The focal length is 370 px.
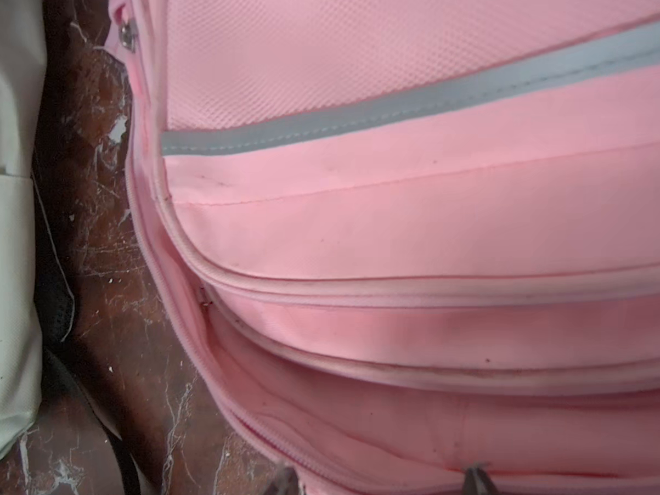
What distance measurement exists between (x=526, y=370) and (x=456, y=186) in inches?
2.25

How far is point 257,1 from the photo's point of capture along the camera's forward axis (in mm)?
148

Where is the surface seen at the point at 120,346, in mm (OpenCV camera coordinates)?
(-145, 66, 279)

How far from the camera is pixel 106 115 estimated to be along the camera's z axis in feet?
0.97

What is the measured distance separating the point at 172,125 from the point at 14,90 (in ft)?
0.58

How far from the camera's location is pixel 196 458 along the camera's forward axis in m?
0.23

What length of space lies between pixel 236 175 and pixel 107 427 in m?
0.23

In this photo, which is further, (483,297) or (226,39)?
(226,39)

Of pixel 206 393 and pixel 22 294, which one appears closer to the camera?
pixel 206 393

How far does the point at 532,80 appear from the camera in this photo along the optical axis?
3.74 inches

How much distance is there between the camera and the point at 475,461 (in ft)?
0.36

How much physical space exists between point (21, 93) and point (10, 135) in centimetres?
2.8

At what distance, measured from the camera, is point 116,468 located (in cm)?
27.6

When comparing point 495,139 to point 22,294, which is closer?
point 495,139

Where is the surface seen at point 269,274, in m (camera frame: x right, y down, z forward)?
(-0.022, 0.010, 0.140)

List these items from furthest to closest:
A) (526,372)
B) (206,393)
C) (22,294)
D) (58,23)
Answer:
(58,23) > (22,294) > (206,393) > (526,372)

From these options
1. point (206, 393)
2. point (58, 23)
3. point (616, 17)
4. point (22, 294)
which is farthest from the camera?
point (58, 23)

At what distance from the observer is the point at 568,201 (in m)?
0.09

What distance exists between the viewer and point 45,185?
1.100 feet

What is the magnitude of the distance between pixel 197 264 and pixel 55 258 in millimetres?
213

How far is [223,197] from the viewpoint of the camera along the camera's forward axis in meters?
0.15

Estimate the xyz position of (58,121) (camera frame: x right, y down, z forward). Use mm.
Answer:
(-209, -91, 327)

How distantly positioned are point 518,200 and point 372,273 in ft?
0.16
